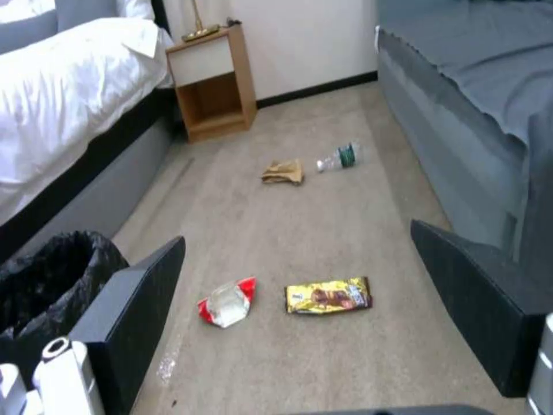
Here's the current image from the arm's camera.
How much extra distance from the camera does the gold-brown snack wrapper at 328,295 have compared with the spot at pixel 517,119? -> 24.7 centimeters
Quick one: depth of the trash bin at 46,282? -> 61.7 centimeters
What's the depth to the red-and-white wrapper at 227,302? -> 71.4 centimeters
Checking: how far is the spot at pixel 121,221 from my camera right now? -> 122.9 centimeters
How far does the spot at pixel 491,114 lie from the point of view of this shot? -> 49.3 centimeters
